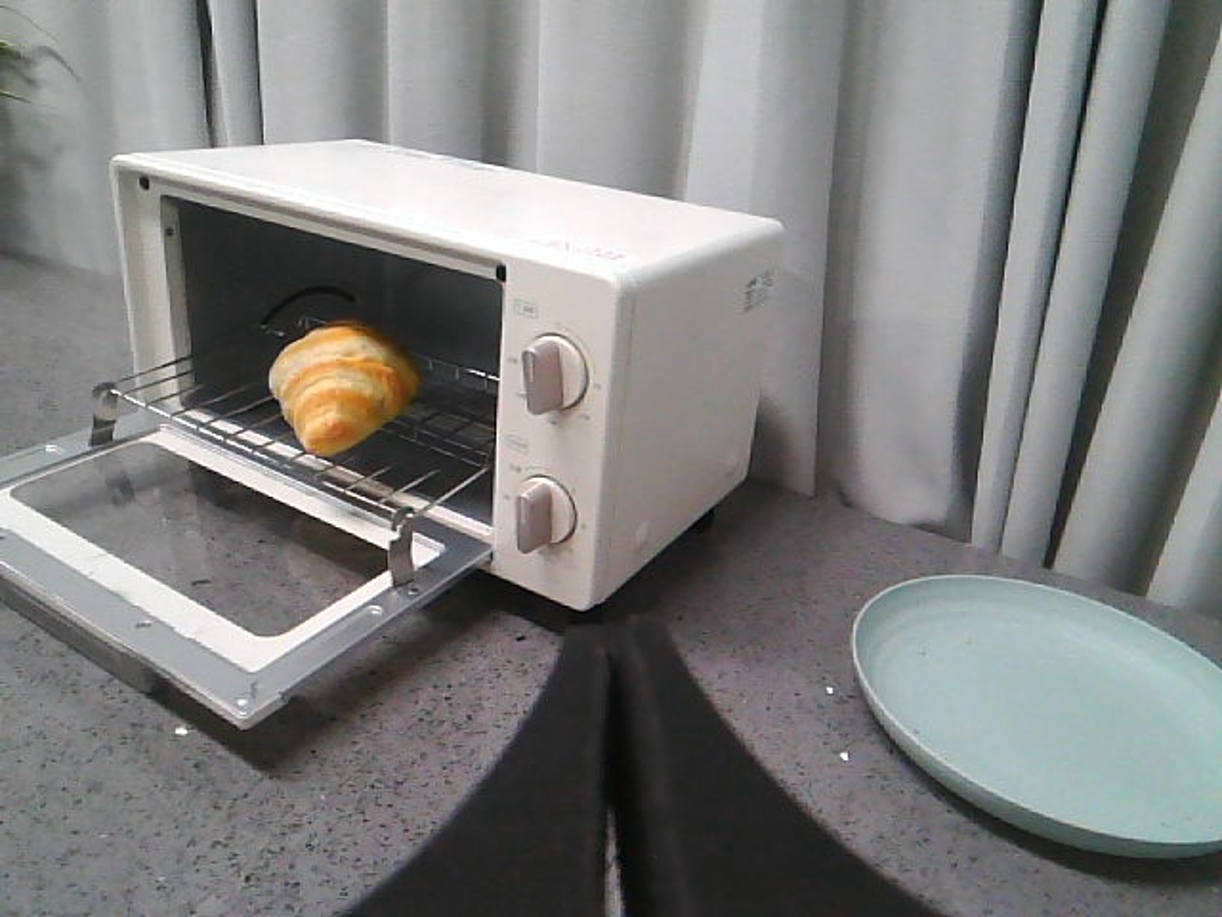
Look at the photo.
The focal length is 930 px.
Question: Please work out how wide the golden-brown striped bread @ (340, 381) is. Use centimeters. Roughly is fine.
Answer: 8 cm

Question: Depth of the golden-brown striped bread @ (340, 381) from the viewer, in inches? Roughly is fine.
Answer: 21 in

